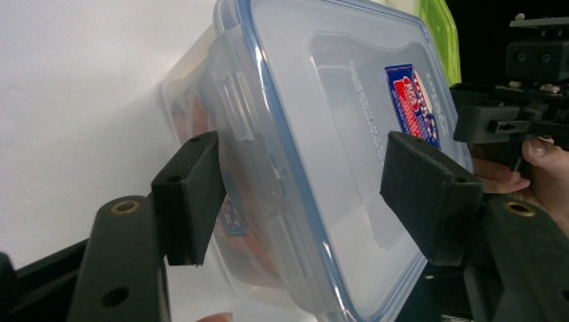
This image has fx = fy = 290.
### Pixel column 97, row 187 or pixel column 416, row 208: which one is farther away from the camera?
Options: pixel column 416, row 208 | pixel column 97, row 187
pixel column 97, row 187

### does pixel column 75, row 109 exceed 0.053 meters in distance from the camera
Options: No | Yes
Yes

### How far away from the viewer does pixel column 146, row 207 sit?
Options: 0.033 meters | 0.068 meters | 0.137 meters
0.068 meters

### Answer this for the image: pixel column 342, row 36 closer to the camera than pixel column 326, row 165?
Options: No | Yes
No

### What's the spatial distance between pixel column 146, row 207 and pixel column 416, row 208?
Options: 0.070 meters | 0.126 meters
0.070 meters

